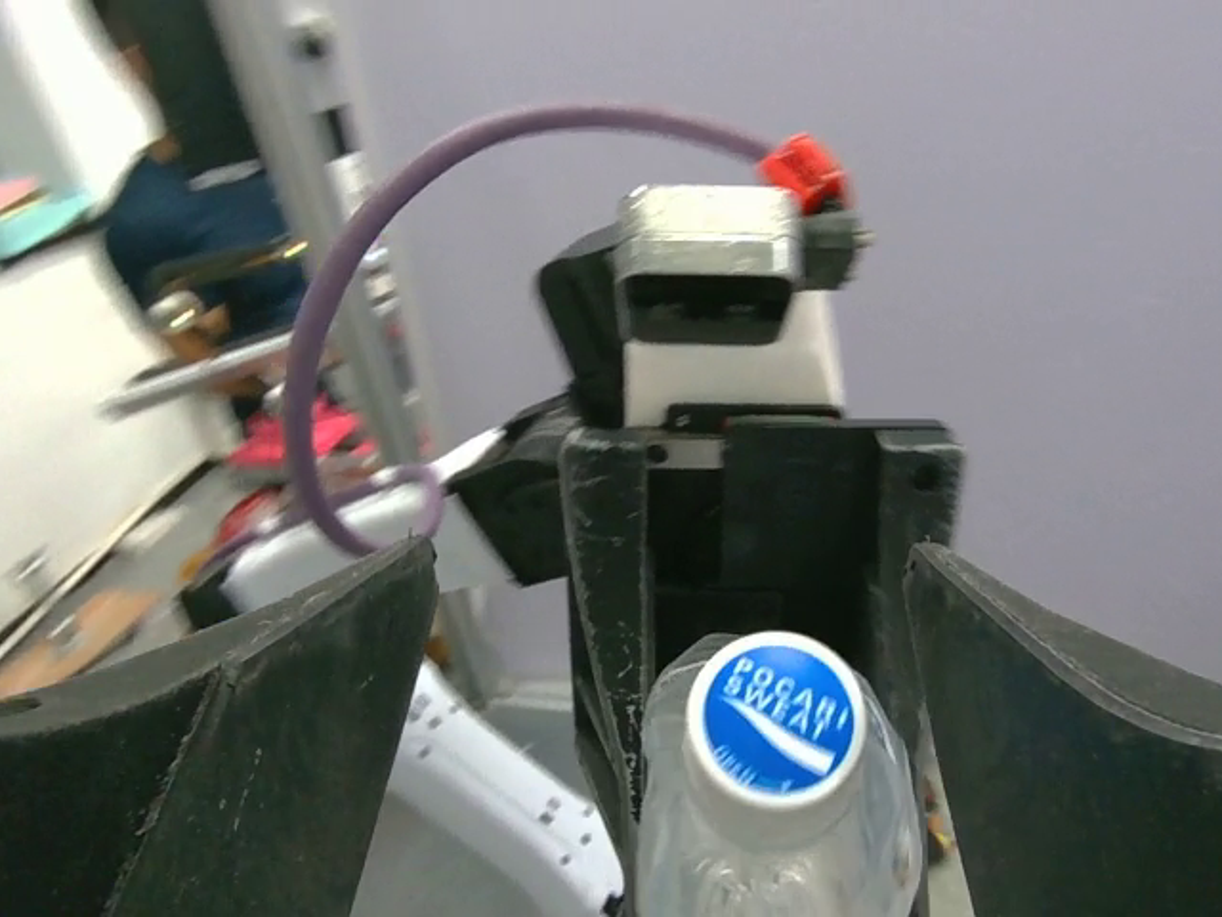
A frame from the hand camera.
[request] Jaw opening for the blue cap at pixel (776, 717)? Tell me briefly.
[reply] The blue cap at pixel (776, 717) measures 2.8 cm across.
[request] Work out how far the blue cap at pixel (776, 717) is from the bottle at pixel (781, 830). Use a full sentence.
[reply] distance from the blue cap at pixel (776, 717) to the bottle at pixel (781, 830) is roughly 1.7 cm
